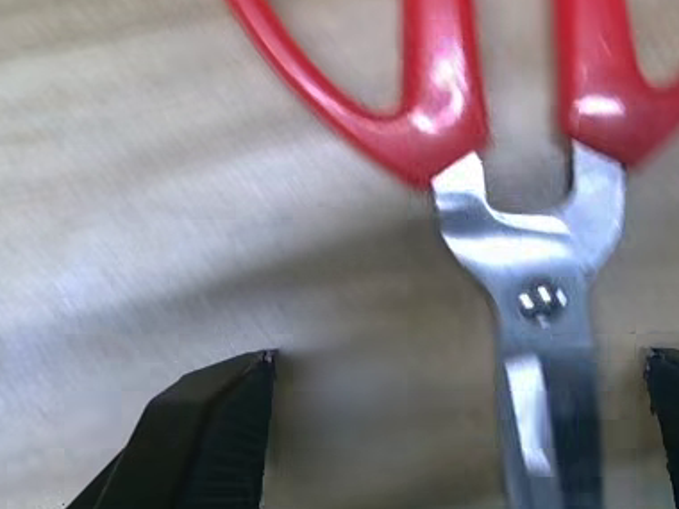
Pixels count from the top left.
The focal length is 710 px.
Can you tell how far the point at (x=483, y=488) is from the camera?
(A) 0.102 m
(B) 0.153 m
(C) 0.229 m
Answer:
A
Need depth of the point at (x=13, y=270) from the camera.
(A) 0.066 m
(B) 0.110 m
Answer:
B
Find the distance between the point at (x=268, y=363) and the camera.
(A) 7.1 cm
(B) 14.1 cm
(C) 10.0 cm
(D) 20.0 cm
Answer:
C
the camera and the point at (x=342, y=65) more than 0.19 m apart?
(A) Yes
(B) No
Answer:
B
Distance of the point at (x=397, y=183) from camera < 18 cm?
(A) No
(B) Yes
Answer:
B
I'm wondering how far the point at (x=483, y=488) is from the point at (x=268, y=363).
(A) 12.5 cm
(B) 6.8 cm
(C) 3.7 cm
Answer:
C
